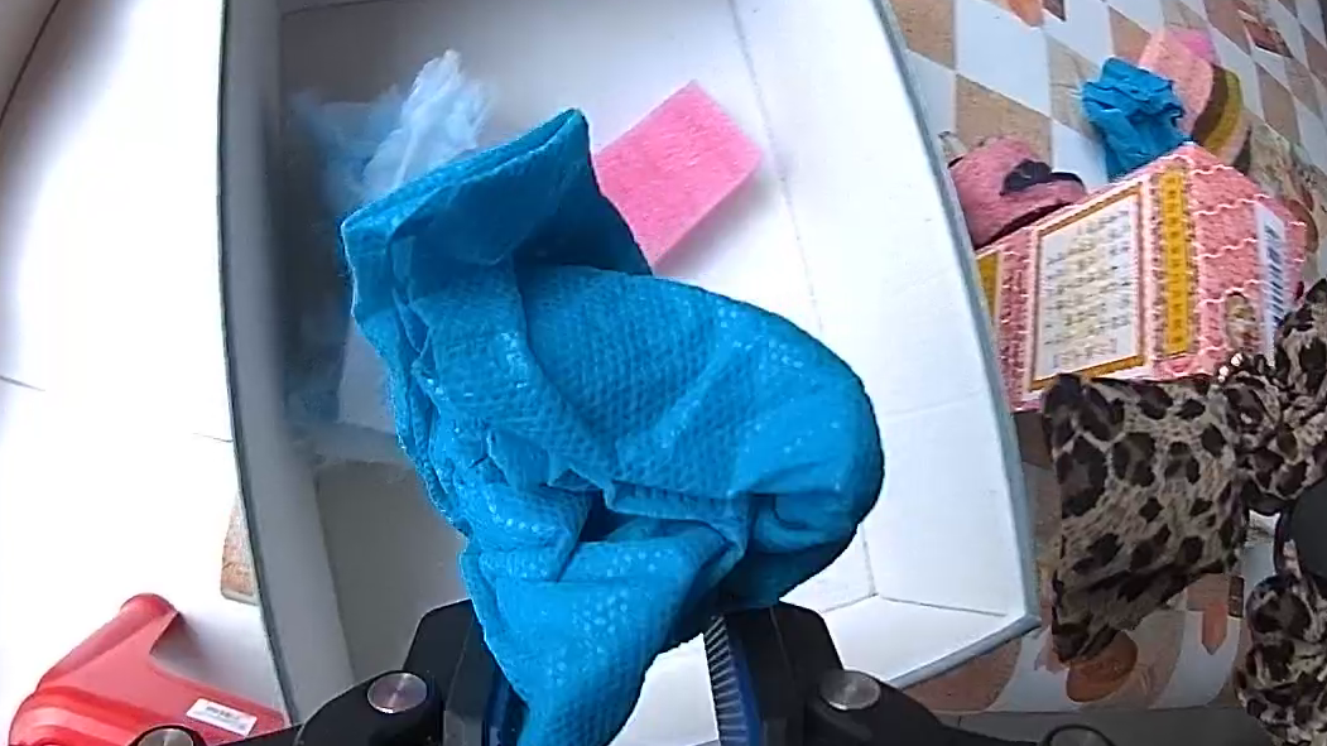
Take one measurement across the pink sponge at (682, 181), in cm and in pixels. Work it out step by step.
Real size ≈ 4.3 cm
Edges: (634, 127), (710, 213)
Apparent size = sqrt((710 - 634)^2 + (213 - 127)^2) = 115 px
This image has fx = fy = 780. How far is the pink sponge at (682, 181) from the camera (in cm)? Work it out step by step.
Distance from the camera = focal length * real size / apparent size = 780 * 4.3 / 115 = 29.2 cm
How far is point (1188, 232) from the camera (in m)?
0.184
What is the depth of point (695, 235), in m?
0.298
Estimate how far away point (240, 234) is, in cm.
18.0
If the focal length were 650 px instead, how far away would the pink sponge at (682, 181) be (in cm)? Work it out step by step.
Distance from the camera = focal length * real size / apparent size = 650 * 4.3 / 115 = 24.3 cm
